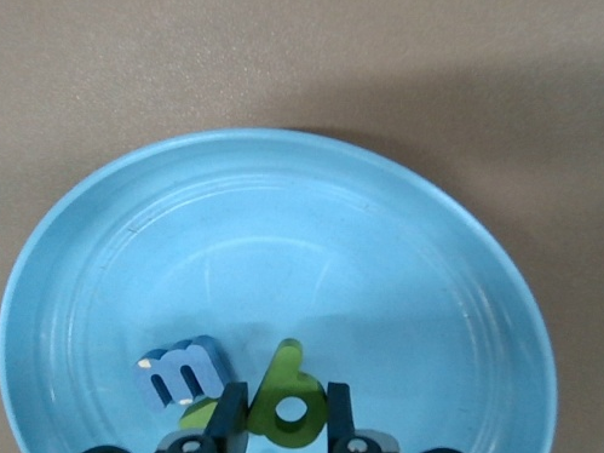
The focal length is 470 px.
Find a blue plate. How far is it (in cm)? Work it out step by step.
Position in the image: (253, 239)
Opposite edges: (5, 295), (540, 319)
Apparent size = √((540 - 5)² + (319 - 295)²) = 536 px
Real size ≈ 17.8 cm
Depth = focal length · real size / apparent size = 470 · 17.8 / 536 = 15.6 cm
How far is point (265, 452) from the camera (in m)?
0.200
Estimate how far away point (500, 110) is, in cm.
15.4
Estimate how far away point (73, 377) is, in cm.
19.1
